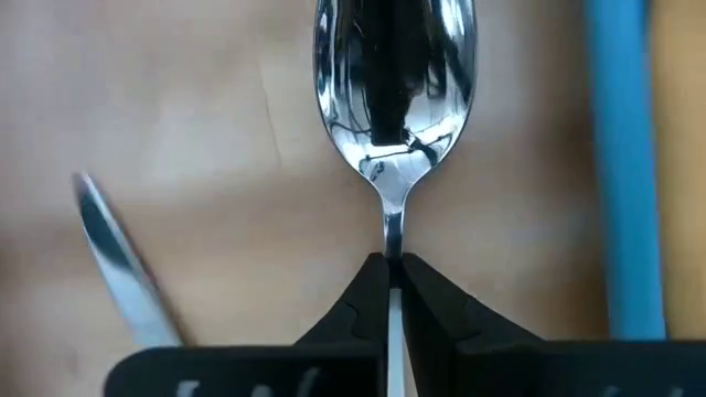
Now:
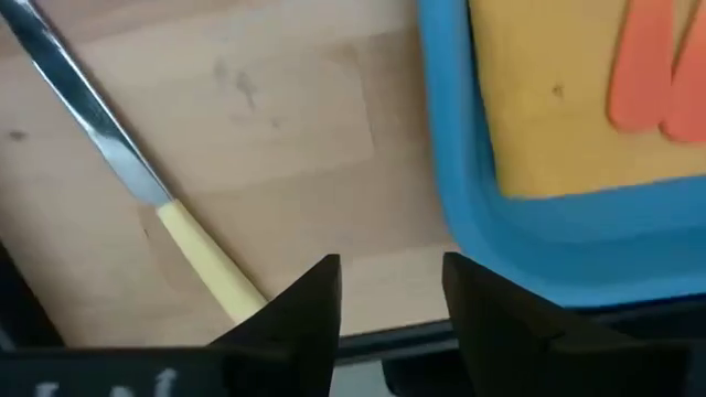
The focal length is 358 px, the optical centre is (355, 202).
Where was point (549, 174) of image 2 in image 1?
out of view
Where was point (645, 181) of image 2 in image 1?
out of view
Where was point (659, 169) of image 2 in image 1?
out of view
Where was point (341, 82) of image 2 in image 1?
hidden
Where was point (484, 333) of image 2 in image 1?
on the gripper
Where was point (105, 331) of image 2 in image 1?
out of view
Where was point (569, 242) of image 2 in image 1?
out of view
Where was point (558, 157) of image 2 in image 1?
out of view
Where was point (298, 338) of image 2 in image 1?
on the gripper
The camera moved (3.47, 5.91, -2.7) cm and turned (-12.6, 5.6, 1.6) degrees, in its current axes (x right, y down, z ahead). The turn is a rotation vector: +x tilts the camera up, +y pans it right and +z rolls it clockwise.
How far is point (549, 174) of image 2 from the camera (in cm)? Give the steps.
Match in image 1: out of view, so can't triangulate
Depth by eye ≈ 15.8 cm
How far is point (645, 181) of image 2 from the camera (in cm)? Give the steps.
Match in image 1: out of view, so can't triangulate
Depth by eye ≈ 16.1 cm
